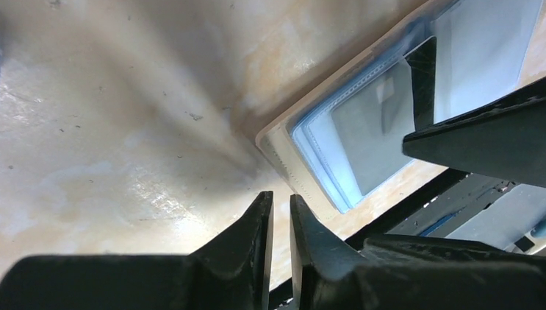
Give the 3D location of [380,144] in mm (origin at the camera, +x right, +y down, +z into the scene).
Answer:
(56, -5, 163)

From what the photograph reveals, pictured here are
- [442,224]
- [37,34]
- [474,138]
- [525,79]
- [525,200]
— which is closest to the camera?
[37,34]

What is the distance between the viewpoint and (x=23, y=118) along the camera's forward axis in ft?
0.29

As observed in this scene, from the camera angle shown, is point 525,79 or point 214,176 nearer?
point 214,176

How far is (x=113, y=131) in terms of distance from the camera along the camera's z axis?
103 mm

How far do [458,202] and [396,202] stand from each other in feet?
0.36

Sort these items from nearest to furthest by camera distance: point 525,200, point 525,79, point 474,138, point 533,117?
point 533,117
point 474,138
point 525,79
point 525,200

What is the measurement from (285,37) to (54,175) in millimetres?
89

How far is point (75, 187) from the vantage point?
0.361ft

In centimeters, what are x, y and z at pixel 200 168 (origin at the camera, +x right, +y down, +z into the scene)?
(-3.0, 0.6, 13.1)

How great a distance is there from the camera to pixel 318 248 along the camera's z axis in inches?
3.27

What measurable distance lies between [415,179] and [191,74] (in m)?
0.19

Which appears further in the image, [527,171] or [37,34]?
[527,171]

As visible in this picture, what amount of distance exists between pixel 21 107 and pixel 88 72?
2.0 centimetres

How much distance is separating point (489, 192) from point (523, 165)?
0.24 metres

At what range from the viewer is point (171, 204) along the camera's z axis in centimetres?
13.6

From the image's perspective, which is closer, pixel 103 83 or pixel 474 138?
pixel 103 83

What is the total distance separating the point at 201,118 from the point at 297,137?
0.04 meters

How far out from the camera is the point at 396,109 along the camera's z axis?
0.490ft

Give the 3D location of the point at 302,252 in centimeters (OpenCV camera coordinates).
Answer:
(0.8, 2.5, 8.2)

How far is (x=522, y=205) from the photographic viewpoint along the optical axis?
18.08 inches

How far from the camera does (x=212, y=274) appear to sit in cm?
4.0

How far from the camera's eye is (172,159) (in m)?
0.12
